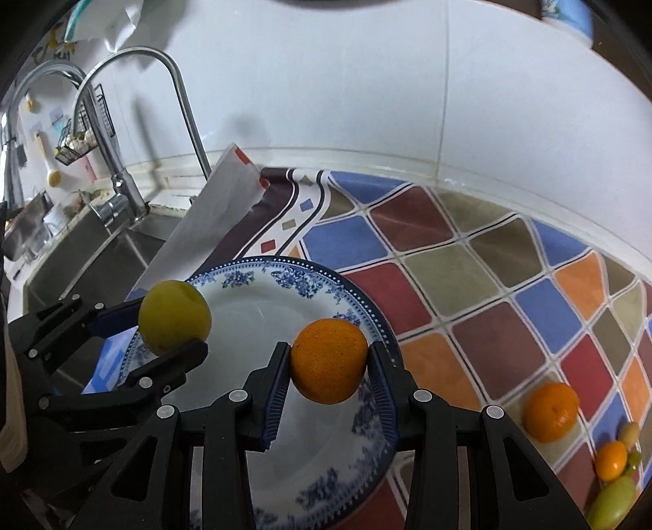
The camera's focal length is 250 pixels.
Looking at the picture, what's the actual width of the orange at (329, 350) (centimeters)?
That'd be about 3.5 cm.
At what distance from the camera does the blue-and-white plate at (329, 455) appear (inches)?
Maybe 4.6 in.
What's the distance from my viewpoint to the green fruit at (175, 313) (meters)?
Its depth is about 0.124 m.
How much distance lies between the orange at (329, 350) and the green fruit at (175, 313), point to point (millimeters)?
Best guess: 91 mm.
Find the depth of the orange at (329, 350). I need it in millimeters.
About 106 mm from the camera.
